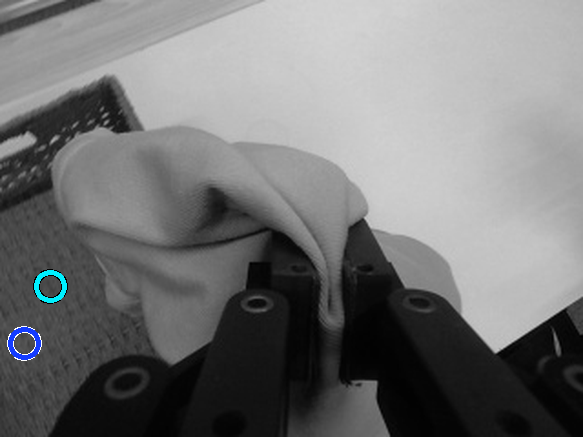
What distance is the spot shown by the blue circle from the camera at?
37.5 cm

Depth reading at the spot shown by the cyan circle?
38.7 cm

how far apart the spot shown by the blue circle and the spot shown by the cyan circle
5.8 cm

